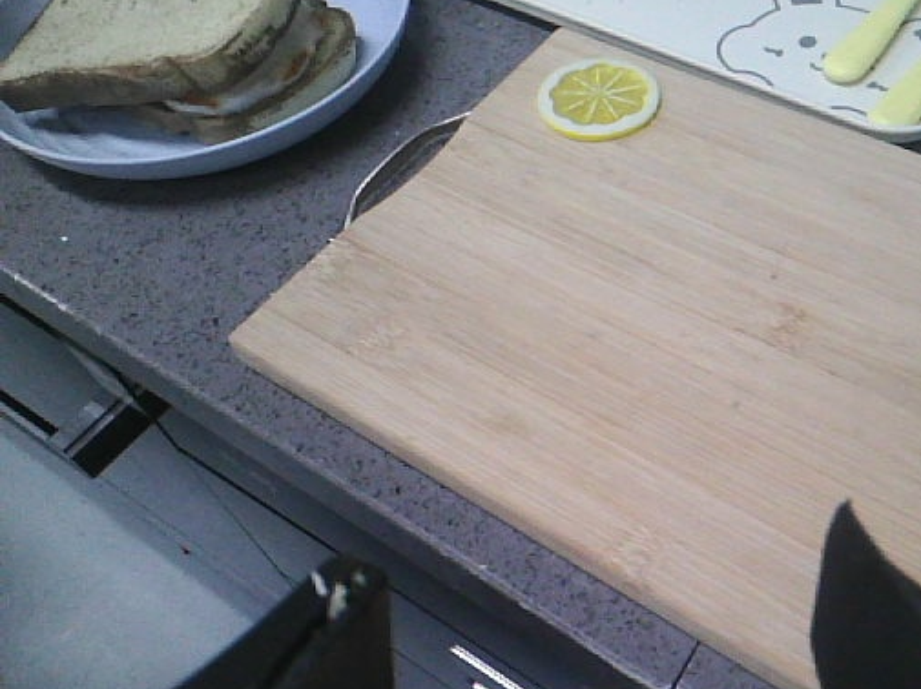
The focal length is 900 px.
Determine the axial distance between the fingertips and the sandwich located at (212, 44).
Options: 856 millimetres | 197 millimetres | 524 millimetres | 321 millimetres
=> 321 millimetres
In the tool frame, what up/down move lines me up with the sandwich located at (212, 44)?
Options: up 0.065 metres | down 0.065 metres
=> up 0.065 metres
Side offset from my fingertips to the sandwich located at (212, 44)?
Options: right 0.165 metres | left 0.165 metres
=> left 0.165 metres
